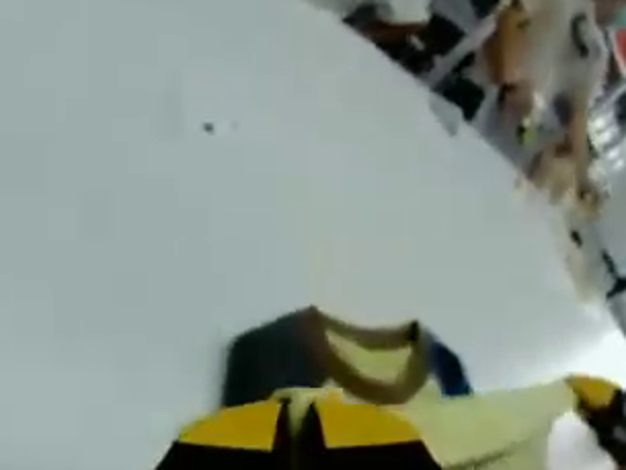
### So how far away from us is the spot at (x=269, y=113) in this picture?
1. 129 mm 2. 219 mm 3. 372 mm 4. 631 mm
3

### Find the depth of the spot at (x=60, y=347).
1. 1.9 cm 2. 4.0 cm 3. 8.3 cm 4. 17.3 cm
4

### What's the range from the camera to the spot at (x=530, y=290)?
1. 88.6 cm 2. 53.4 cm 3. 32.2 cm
2

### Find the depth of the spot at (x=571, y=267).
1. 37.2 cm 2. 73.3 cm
2

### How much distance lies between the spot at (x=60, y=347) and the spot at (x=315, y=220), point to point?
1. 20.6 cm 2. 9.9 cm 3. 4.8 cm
1

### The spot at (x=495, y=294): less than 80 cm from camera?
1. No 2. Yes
2

